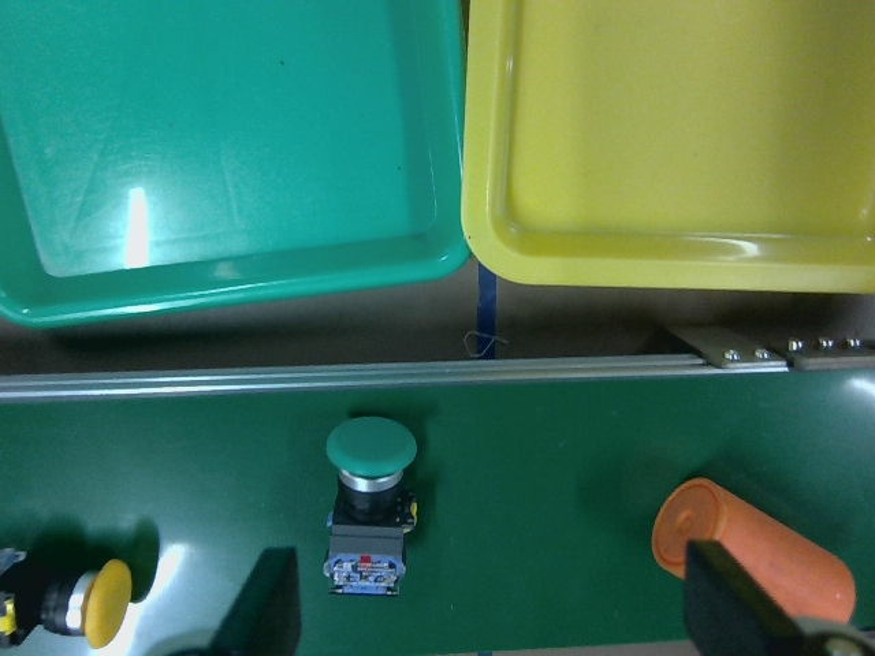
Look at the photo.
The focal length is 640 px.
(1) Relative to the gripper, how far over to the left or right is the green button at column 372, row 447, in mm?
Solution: 42 mm left
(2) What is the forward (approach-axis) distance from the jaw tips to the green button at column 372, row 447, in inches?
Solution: 4.6 in
